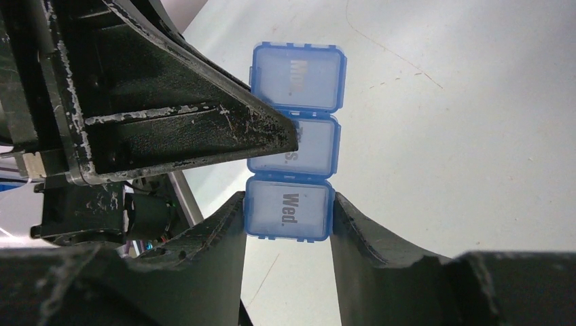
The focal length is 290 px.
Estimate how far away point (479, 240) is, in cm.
23.4
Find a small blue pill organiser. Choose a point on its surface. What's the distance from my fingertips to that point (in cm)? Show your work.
Where the fingertips would meet: pixel (289, 197), depth: about 14.9 cm
Small blue pill organiser: pixel (297, 70), depth: about 12.3 cm
Ahead = object depth - fingertip depth = 12.3 - 14.9 = -2.6 cm
Right of the fingertips: about 0.3 cm
Down from the fingertips: about -5.6 cm
Distance = sqrt(ahead^2 + right^2 + down^2) = sqrt((-2.6)^2 + 0.3^2 + (-5.6)^2) = 6.2 cm
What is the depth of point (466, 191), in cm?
24.5
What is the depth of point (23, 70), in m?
0.102
